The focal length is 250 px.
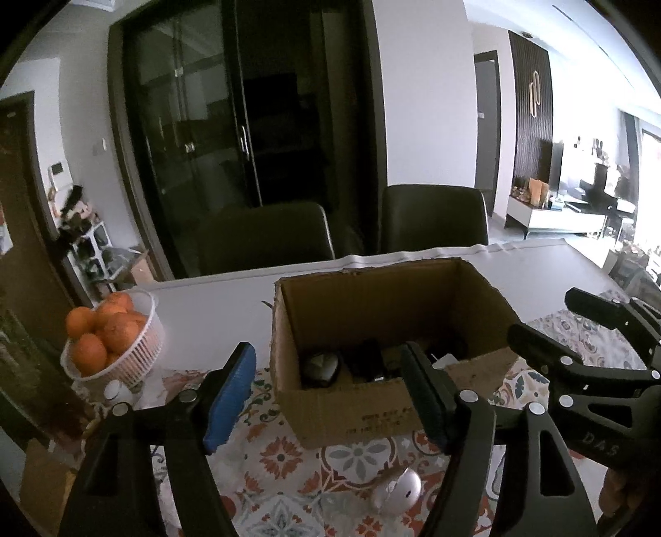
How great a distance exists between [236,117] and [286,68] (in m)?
0.41

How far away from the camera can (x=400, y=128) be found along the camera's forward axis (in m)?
1.14

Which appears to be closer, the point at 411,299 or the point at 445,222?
the point at 411,299

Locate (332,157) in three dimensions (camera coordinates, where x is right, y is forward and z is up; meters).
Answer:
(0.028, 1.424, 0.752)

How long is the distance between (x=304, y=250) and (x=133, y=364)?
475 millimetres

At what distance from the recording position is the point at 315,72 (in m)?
1.10

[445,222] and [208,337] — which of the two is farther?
[445,222]

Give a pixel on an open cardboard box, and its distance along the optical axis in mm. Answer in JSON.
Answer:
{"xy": [351, 409], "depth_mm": 193}

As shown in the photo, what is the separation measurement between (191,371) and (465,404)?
41.7cm

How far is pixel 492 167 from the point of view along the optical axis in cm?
242.0

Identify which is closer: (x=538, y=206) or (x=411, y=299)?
(x=411, y=299)

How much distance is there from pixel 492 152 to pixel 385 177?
2.22 meters

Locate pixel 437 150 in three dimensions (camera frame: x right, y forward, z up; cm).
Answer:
(62.6, 121.8, 74.4)

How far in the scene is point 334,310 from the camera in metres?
0.32

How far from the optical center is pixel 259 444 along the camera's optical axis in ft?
0.87

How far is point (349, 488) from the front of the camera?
0.21 m

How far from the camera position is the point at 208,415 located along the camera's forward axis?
67 mm

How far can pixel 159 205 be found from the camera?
4.422 ft
